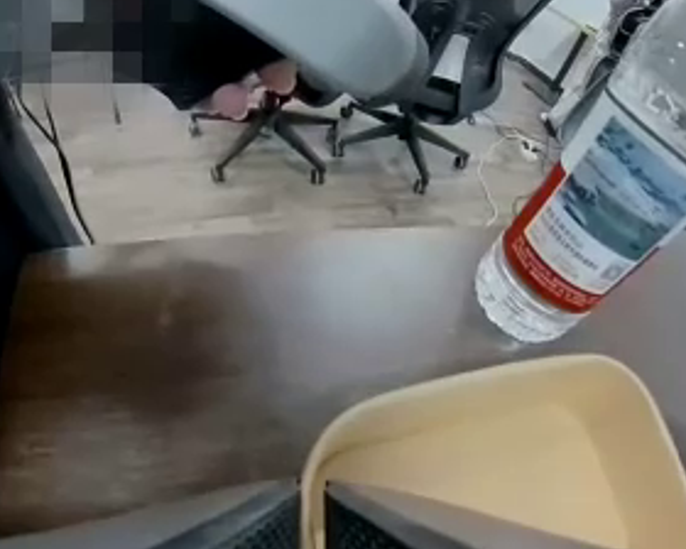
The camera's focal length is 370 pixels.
**Next: point x=33, y=518 or point x=662, y=300, which is closer to the camera?**
point x=33, y=518

**From this vantage point, how far off is point x=483, y=79 (meters)?**
1.261 m

**distance camera the container seen at x=523, y=461
I need it in meters.**
0.147 m

